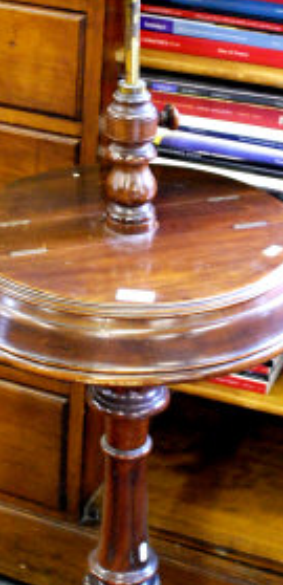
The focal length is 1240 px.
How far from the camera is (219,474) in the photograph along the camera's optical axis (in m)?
2.52

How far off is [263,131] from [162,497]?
80 centimetres

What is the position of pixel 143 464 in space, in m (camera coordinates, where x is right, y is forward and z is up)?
(0.00, 1.85, -0.26)

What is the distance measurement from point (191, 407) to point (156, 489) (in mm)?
302

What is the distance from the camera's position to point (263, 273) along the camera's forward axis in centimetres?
157

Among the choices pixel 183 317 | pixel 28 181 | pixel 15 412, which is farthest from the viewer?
pixel 15 412

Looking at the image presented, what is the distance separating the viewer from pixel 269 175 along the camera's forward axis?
6.85ft

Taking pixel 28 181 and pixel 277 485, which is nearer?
pixel 28 181

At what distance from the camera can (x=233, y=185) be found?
1821mm

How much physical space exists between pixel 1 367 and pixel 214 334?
858mm

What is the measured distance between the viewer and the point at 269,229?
168 centimetres

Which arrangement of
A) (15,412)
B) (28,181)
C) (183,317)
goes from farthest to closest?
(15,412)
(28,181)
(183,317)

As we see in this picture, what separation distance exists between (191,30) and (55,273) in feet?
2.25

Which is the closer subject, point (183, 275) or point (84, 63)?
point (183, 275)

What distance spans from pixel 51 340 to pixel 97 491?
96 centimetres

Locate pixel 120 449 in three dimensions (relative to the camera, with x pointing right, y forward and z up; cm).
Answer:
(-3, 181, -23)

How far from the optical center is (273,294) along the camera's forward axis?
5.13 feet

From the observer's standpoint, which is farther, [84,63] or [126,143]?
[84,63]

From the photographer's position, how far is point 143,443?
5.97ft

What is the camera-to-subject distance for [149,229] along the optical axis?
1648 mm

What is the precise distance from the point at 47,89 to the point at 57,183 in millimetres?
320

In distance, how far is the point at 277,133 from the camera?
2040 mm

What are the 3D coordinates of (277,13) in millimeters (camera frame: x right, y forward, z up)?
(220, 1989, 450)
